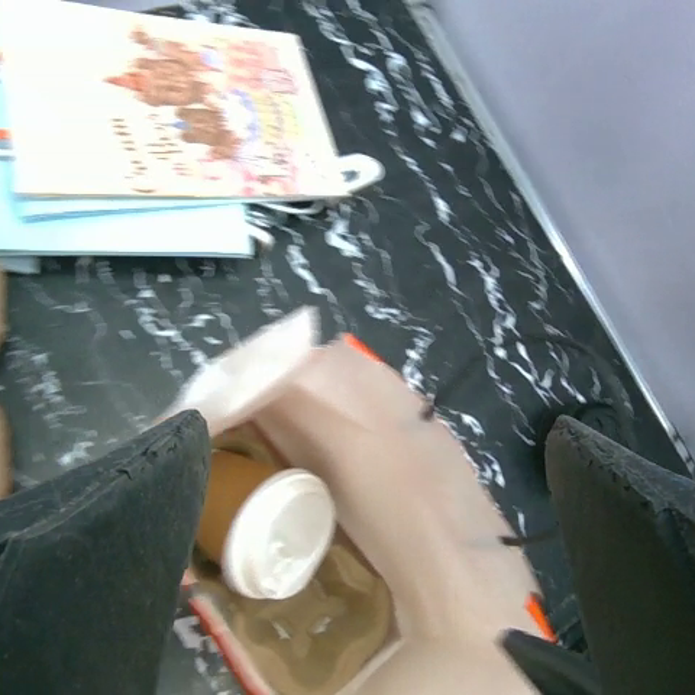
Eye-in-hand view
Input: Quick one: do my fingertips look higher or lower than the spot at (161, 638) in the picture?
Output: The fingertips are higher in the picture.
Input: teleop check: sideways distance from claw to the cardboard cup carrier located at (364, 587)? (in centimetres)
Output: Probably 1.4 centimetres left.
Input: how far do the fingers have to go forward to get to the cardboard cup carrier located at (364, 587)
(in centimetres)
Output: Around 8.9 centimetres to go.
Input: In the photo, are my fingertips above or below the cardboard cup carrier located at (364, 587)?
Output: The fingertips appear above the cardboard cup carrier located at (364, 587) in the photo.
